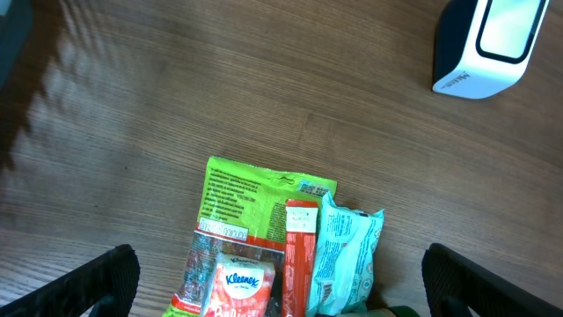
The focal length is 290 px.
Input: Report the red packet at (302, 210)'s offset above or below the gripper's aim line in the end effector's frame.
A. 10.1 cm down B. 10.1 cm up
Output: A. 10.1 cm down
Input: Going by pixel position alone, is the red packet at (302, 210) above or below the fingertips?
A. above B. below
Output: A. above
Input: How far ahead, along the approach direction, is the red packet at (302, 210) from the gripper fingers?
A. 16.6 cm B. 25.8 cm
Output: A. 16.6 cm
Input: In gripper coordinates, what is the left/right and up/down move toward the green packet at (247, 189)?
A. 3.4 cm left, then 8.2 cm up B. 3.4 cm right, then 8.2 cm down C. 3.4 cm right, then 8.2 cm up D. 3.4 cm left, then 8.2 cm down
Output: D. 3.4 cm left, then 8.2 cm down
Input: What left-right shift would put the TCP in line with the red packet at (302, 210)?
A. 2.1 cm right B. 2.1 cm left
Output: A. 2.1 cm right
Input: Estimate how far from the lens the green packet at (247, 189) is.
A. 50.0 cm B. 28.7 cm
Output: B. 28.7 cm
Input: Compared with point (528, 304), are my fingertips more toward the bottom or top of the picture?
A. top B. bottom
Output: A. top
